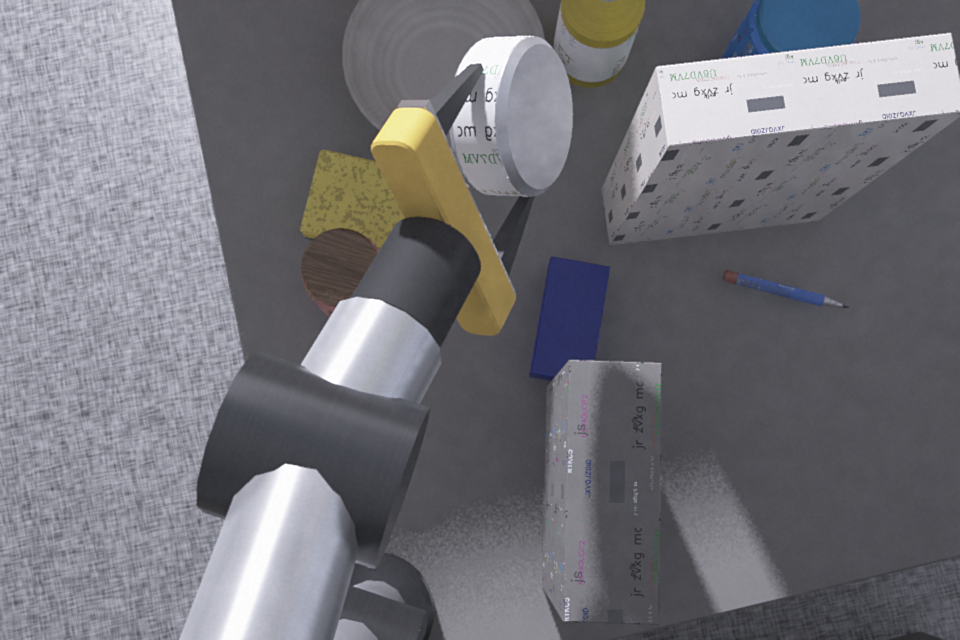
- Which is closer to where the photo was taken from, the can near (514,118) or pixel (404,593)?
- The can near (514,118).
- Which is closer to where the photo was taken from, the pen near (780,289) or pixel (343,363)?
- Pixel (343,363).
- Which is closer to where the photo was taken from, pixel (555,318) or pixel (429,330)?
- Pixel (429,330).
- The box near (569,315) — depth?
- 0.908 metres.
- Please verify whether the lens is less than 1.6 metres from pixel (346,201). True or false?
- True.
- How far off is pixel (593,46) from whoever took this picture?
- 0.879 metres.
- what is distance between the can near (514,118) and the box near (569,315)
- 0.359 metres.
